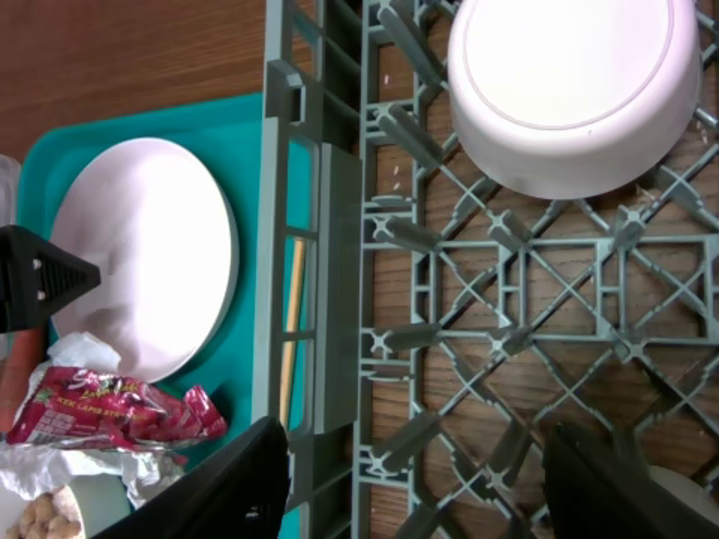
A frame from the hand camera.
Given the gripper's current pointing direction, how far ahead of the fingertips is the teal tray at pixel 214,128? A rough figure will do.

about 31 centimeters

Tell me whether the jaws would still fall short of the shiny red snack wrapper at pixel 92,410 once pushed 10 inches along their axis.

nope

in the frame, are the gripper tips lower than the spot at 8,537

nope

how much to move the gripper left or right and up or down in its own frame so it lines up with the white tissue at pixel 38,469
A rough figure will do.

left: 24 centimeters / down: 18 centimeters

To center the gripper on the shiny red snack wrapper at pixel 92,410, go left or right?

left

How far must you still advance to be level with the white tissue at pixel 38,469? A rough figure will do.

about 15 centimeters

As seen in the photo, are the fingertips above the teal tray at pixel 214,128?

nope

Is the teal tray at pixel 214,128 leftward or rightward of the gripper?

left

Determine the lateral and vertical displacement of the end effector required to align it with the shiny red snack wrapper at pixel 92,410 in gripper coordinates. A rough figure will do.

left: 22 centimeters / down: 16 centimeters

